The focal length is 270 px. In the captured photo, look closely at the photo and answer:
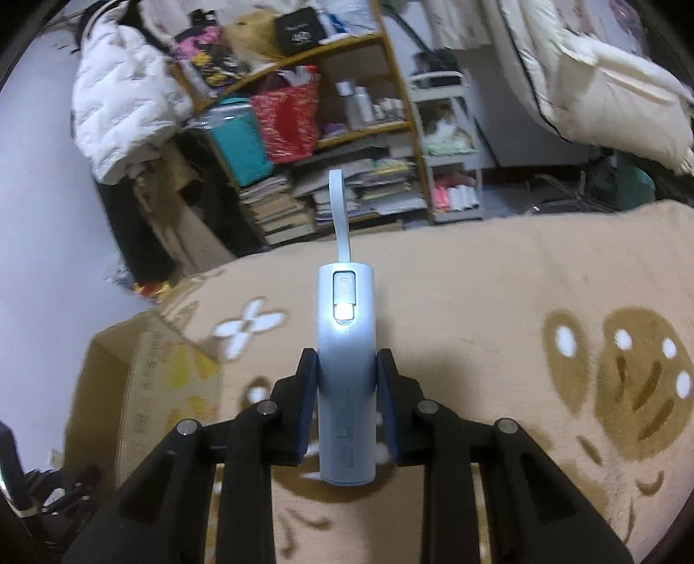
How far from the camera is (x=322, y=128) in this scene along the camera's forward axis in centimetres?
84.1

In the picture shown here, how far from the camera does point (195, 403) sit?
0.679 ft

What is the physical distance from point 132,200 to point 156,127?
1.143ft

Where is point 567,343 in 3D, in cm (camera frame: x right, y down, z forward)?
(19.5, 4.9, 17.3)

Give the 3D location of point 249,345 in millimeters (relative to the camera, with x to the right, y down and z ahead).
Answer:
(-111, 66, 286)

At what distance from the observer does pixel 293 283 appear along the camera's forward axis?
344 millimetres

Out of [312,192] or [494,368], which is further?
[312,192]

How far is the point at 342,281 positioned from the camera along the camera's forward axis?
0.117 meters

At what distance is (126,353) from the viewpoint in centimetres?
23.7

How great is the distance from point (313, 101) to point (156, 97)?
49.2 centimetres

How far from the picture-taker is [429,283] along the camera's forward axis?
274mm

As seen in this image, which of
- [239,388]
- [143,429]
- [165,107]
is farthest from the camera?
[165,107]

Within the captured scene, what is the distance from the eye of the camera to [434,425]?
6.8 cm

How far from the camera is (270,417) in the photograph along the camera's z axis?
2.85 inches

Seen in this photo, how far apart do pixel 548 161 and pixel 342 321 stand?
1449 millimetres

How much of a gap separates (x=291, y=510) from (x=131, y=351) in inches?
9.82

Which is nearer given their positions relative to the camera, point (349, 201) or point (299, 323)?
point (299, 323)

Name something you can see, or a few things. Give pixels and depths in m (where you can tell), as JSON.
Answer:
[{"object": "pale blue power bank", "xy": [345, 339], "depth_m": 0.113}, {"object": "cluttered bookshelf", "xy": [351, 189]}, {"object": "tan patterned blanket", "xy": [477, 277], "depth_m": 0.259}]
